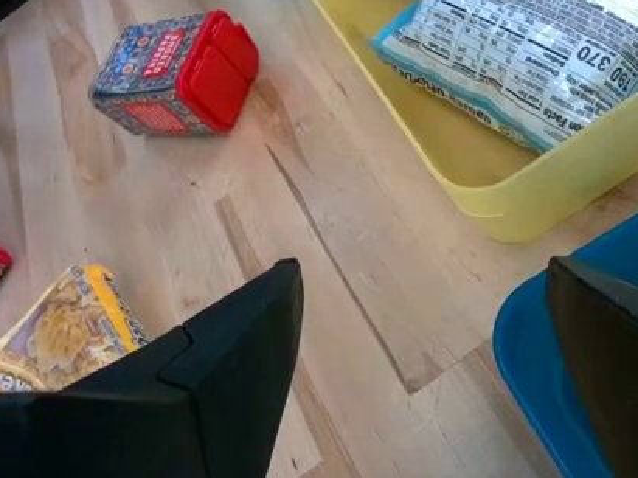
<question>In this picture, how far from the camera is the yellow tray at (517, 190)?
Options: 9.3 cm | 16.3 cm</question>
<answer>16.3 cm</answer>
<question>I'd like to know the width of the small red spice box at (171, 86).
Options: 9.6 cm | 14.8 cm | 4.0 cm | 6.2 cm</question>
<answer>9.6 cm</answer>
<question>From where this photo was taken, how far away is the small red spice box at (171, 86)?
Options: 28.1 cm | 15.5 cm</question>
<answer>28.1 cm</answer>
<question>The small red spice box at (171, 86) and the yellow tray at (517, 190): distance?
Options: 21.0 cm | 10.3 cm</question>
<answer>21.0 cm</answer>
